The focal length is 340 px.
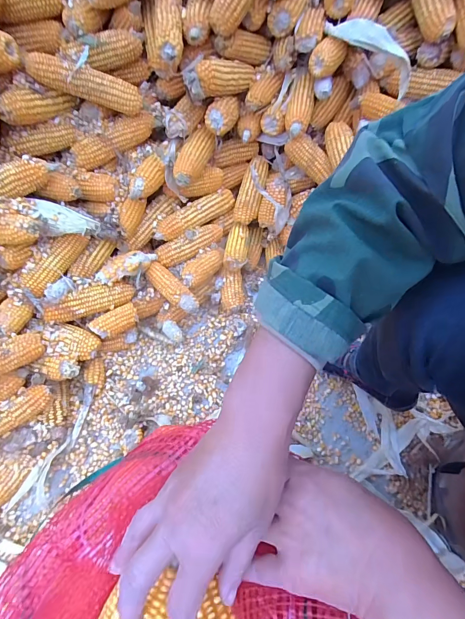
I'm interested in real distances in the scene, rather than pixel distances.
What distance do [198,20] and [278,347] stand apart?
1.733ft

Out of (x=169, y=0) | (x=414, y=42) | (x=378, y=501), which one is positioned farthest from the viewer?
(x=414, y=42)

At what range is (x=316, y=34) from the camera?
53.7 cm

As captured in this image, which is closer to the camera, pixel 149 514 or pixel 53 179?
pixel 149 514

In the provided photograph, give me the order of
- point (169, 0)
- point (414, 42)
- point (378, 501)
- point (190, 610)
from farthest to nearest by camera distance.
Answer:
point (414, 42)
point (169, 0)
point (378, 501)
point (190, 610)

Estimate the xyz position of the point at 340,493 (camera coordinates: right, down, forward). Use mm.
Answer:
(76, 128, 232)

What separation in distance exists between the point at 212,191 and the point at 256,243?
0.14 metres

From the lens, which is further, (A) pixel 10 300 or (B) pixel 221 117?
(B) pixel 221 117

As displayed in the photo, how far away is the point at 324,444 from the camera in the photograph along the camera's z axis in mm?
620

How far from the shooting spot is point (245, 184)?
2.273ft

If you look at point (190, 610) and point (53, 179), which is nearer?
point (190, 610)

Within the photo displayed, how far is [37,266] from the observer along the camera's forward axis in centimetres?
55.5

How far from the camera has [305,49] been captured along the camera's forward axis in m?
0.56

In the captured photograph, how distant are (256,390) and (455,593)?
15.2cm

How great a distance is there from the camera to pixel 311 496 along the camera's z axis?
233 mm

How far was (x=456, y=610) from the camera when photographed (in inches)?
6.77

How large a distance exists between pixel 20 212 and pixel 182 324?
32.8 centimetres

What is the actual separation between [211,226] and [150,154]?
0.17 meters

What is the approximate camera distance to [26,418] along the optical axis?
547 millimetres

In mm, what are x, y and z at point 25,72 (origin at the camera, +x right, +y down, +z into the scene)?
(-298, -342, 504)

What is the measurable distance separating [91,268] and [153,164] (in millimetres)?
217

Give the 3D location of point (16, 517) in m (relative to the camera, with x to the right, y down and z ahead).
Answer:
(-0.336, 0.327, 0.535)

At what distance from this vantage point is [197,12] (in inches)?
19.80
